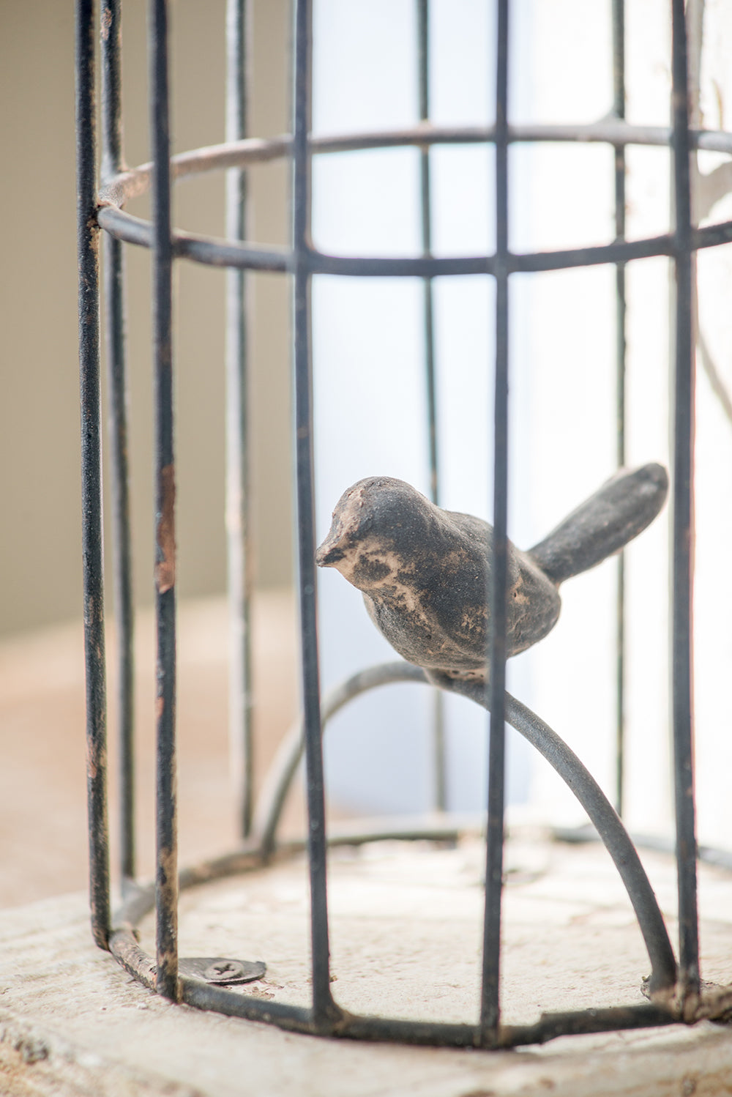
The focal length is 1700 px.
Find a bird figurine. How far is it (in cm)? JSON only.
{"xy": [457, 563], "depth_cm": 40.3}
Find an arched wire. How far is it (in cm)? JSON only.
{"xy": [540, 742], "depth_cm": 42.1}
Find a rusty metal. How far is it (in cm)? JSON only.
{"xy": [222, 969], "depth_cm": 44.0}
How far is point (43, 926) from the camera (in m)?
0.49
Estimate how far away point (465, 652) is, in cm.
40.9
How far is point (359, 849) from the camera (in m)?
0.60
